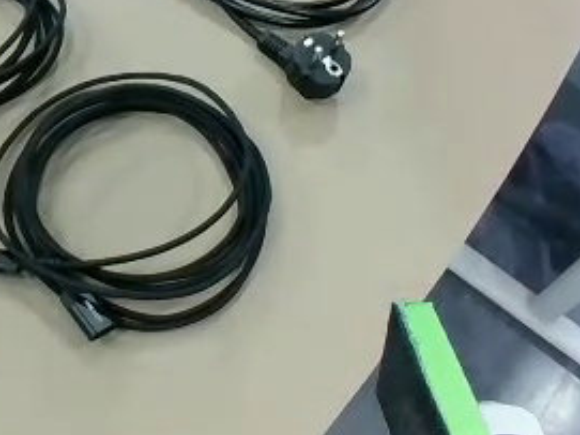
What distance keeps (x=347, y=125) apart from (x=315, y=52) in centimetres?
5.2

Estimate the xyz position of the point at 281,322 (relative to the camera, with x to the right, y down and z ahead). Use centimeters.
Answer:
(-0.4, 5.8, 42.7)

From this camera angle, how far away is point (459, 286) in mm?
1403

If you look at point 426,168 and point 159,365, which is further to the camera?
point 426,168

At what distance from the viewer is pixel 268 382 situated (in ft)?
1.352

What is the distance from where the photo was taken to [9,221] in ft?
1.380

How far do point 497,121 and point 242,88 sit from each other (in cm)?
17.1

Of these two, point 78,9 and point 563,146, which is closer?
point 78,9

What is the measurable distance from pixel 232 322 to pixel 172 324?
3.3cm

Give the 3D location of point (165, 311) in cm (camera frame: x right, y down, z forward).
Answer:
(-6.7, 5.2, 42.1)

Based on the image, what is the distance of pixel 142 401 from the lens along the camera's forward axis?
0.398 metres

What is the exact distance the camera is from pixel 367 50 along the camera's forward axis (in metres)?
0.513

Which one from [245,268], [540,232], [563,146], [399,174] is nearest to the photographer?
[245,268]

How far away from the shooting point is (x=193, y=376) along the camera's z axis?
0.408m

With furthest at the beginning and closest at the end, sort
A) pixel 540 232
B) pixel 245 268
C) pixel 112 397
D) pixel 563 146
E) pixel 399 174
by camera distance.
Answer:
pixel 540 232
pixel 563 146
pixel 399 174
pixel 245 268
pixel 112 397

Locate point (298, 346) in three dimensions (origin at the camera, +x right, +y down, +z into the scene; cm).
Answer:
(0.6, 7.0, 42.3)

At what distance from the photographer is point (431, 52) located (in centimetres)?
52.0

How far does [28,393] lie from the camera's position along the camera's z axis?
1.280ft

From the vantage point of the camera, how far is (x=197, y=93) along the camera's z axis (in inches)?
18.96

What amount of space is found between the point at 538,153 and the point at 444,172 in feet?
2.857

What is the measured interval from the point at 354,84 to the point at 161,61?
4.98 inches

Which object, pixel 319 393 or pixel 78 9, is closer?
pixel 319 393

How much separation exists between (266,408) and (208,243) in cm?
10.0
